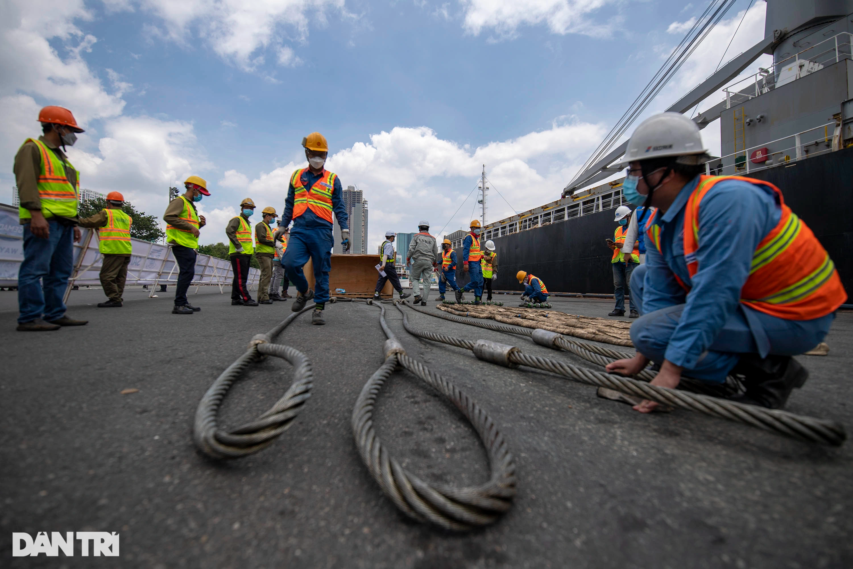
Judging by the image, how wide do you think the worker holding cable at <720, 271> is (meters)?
0.83 metres
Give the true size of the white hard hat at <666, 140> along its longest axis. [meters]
0.28 metres
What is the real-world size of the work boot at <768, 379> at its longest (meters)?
0.28 metres
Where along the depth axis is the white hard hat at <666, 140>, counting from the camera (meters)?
1.51 metres
